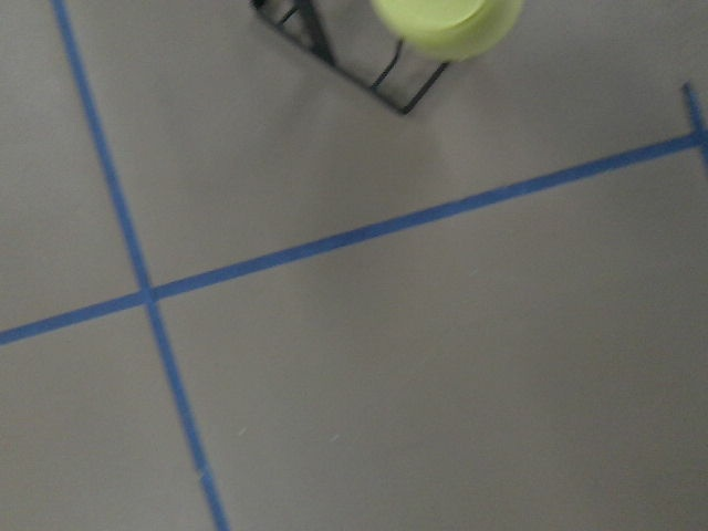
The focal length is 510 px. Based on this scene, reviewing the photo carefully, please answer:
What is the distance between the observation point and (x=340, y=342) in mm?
363

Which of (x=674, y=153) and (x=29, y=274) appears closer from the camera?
(x=674, y=153)

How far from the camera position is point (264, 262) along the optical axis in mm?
368

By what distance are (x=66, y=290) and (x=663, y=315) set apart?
16.61 inches

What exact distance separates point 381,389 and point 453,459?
0.225 feet

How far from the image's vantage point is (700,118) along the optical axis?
351 mm

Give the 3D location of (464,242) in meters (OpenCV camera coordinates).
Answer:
(0.076, -0.018, 0.359)

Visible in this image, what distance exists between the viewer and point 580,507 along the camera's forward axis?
34.9 cm

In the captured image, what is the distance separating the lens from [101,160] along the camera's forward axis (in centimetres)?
37.8

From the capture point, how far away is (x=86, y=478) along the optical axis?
0.373 metres

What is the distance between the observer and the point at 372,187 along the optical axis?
0.364 meters

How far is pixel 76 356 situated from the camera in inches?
14.78

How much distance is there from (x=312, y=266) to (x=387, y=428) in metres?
0.126

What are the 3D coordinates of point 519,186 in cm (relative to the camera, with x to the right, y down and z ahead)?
(11.4, -5.7, 35.7)

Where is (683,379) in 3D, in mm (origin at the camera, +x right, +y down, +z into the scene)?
(222, 75, 347)

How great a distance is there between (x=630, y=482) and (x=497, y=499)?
0.294 ft

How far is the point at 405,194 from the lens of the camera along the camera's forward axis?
0.363 metres

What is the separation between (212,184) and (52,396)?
19.5cm

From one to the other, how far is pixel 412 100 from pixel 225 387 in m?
0.243
